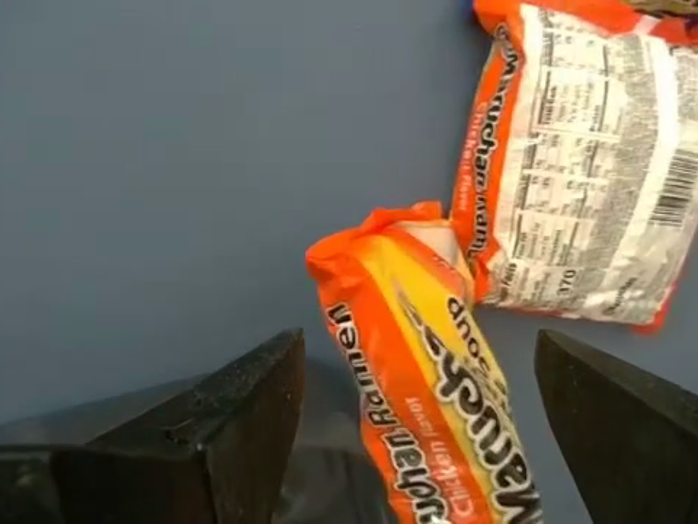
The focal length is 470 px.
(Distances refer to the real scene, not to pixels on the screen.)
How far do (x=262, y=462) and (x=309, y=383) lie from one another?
13.7cm

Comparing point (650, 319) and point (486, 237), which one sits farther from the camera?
point (650, 319)

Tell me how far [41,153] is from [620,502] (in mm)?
205

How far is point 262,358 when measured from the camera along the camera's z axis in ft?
0.29

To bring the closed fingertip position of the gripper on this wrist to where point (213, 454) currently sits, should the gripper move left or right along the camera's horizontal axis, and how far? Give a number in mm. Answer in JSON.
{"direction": "left", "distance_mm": 35}

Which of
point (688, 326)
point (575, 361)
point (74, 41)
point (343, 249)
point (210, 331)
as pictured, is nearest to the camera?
point (575, 361)

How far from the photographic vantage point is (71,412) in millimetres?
203

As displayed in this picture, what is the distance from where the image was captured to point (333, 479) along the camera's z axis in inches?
8.97

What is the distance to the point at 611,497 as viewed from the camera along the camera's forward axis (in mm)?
75

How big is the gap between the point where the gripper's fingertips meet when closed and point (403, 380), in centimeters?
1.3

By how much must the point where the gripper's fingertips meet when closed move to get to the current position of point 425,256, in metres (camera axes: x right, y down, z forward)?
(0.005, -0.022, 0.029)

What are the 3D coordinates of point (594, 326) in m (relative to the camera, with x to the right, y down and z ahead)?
(0.125, 0.033, 0.232)

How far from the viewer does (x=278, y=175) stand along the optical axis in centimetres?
19.3

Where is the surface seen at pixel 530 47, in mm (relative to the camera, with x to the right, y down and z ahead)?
(64, -76, 162)

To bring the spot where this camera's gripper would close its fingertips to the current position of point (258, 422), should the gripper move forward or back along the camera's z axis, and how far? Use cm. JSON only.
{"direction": "back", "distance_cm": 3.2}

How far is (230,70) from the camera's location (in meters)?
0.18

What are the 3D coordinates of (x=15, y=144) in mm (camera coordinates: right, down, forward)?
(-121, -42, 178)

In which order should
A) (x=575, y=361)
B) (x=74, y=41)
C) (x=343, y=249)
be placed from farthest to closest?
(x=74, y=41) > (x=343, y=249) > (x=575, y=361)

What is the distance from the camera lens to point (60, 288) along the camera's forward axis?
0.19 metres

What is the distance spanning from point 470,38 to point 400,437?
0.523 feet

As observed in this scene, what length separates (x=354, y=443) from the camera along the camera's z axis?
0.23m

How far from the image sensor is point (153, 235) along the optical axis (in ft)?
0.63

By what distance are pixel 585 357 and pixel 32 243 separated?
19.5cm

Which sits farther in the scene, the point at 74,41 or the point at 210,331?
the point at 210,331

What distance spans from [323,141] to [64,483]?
6.68 inches

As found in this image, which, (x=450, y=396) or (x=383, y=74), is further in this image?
(x=383, y=74)

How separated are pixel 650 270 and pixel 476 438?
0.12 m
